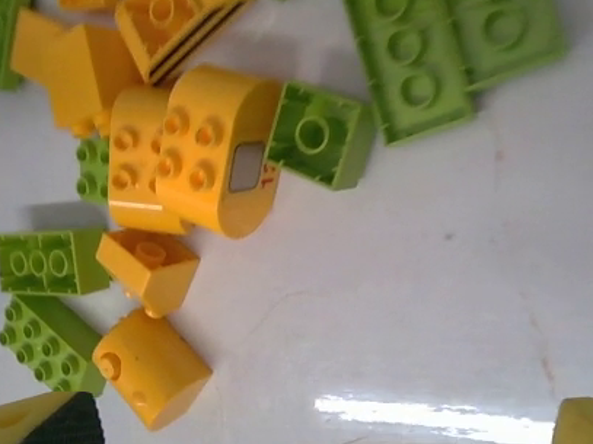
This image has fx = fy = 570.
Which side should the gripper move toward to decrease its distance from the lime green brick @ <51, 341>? left
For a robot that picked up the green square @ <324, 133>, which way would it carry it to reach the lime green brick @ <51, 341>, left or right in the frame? left
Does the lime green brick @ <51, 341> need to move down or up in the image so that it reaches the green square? up
